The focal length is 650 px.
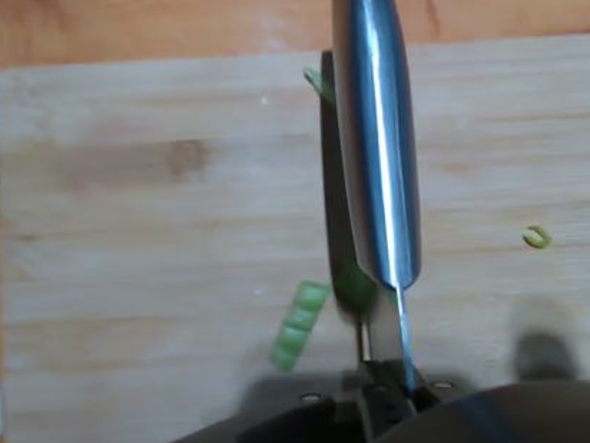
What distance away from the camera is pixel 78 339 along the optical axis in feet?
0.900

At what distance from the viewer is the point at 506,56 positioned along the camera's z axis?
287 millimetres

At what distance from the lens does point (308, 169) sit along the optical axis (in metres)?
0.282

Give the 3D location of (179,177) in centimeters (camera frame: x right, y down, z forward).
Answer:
(-5.0, -1.9, 28.0)

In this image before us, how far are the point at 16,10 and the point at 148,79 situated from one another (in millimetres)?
78

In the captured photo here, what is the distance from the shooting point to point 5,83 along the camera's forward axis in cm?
28.0

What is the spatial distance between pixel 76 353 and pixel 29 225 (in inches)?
2.30

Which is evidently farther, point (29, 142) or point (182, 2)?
point (182, 2)

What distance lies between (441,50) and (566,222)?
0.092 m

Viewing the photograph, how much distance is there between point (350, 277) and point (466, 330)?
0.178ft

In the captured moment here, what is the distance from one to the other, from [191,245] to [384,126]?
127 mm

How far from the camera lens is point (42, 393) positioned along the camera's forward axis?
272 millimetres

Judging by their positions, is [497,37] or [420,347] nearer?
[420,347]

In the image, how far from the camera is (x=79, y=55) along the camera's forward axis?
0.987ft

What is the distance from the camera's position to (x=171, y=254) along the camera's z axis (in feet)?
0.912

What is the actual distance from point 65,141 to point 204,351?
0.358 ft

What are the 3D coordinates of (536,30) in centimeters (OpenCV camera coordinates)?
(11.2, -8.9, 30.7)

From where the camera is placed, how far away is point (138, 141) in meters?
0.280

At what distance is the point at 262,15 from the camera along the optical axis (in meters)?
0.304

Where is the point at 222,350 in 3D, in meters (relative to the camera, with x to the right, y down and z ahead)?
(-0.031, 0.055, 0.276)

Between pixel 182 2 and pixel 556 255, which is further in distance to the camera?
pixel 182 2
